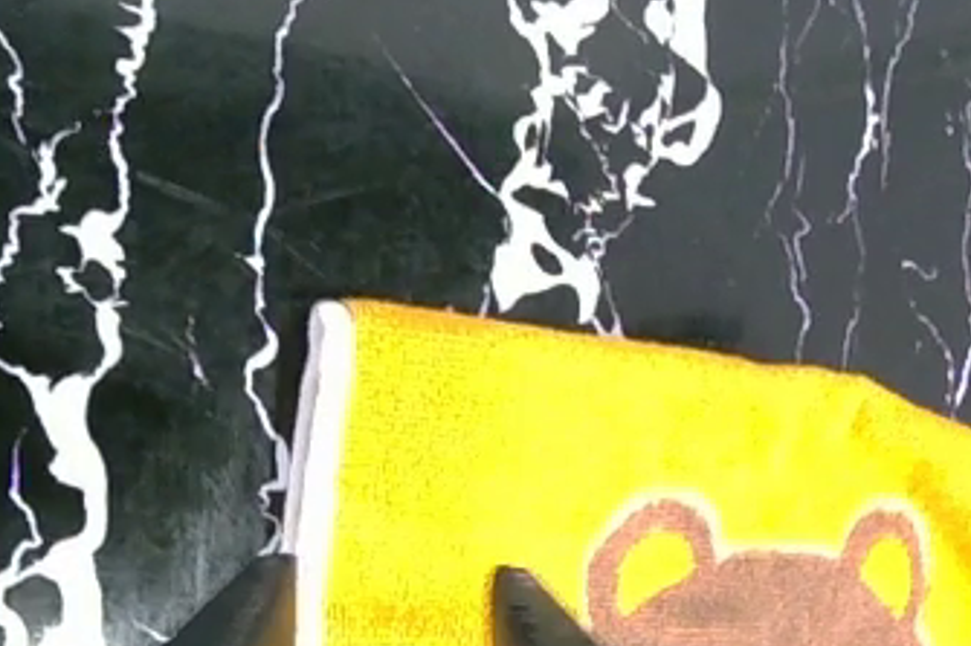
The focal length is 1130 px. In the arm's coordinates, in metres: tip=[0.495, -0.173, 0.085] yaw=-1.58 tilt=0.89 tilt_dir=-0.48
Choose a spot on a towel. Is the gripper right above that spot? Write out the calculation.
Towel: pixel (882, 592)
Going straight down, the gripper lands at: (209, 521)
Error right in the image: about 0.175 m
Error up in the image: about -0.029 m
Image right, in the arm's axes = (cos(yaw), sin(yaw)) = (cos(-1.58), sin(-1.58)) = (-0.009, -1.000)
Image up, in the arm's axes = (-sin(yaw), cos(yaw)) = (1.000, -0.009)
Move = error right * image right + error up * image up = 0.175 * (-0.009, -1.000) + (-0.029) * (1.000, -0.009) = (-0.031, -0.175) m
Target = tip + move = (0.495, -0.173) + (-0.031, -0.175) = (0.464, -0.348) m
Distance to move = sqrt((-0.031)^2 + (-0.175)^2) = 0.178 m
Lined up (within 0.02 m)? 0.178 >= 0.02, so no
